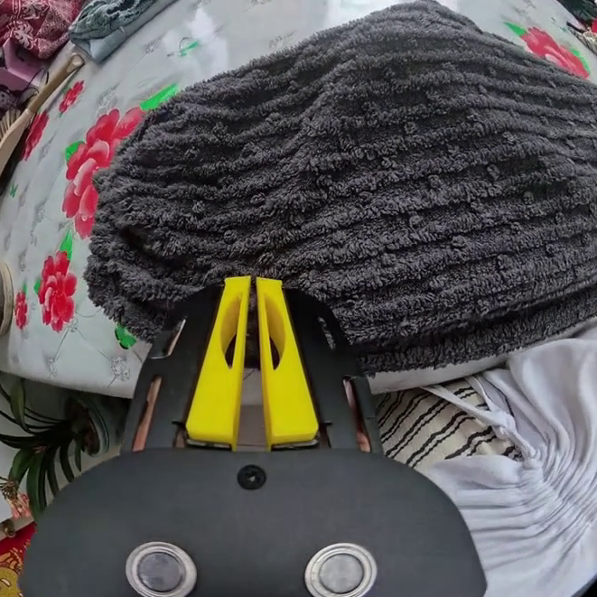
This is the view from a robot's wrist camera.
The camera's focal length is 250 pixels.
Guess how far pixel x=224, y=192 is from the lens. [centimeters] Roughly 19.1 cm.
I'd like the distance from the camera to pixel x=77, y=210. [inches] Roughly 10.0 in.
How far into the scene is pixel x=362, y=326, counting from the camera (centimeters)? Roughly 17.7 cm.
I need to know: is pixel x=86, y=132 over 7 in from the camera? Yes.
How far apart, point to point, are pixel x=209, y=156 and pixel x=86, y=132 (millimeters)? Roughly 296 mm.
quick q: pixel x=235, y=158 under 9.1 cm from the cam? No.
